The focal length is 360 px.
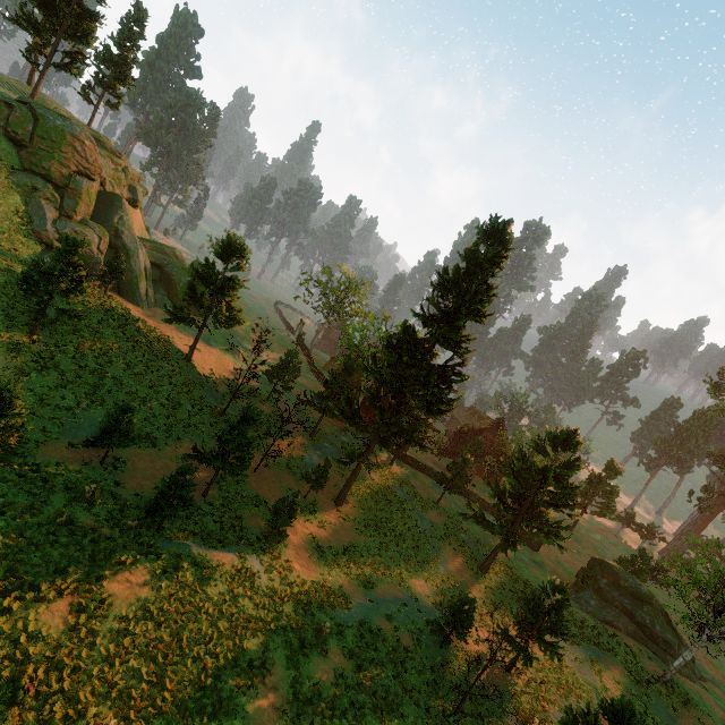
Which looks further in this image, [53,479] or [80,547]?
[53,479]

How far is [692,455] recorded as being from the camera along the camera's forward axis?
69250 mm

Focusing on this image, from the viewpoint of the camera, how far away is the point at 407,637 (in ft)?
64.8

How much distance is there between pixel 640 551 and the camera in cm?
3456

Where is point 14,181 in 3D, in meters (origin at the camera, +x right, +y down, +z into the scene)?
(-25.74, -13.35, 26.78)

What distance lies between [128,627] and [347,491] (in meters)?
18.6

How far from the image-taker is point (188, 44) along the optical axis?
253 ft

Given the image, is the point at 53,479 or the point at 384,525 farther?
the point at 384,525

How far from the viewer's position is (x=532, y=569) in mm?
35031

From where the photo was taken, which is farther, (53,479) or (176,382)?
(176,382)

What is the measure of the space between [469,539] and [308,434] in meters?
18.0

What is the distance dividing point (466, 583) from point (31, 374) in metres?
31.5

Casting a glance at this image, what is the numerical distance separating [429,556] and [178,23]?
104844 mm

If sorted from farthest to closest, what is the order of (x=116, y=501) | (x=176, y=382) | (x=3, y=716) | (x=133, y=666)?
1. (x=176, y=382)
2. (x=116, y=501)
3. (x=133, y=666)
4. (x=3, y=716)

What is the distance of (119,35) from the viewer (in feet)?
142

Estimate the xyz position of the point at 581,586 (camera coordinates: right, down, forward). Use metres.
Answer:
(20.26, 20.68, 33.50)

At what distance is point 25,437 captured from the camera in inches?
667

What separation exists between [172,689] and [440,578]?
20.9 meters

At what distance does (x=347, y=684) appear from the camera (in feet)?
50.3

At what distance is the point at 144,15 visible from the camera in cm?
4444

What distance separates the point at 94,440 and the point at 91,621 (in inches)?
358

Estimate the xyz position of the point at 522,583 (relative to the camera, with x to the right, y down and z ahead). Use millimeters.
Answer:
(13777, 19035, 31156)

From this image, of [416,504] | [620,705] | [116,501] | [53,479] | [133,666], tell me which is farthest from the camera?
[416,504]
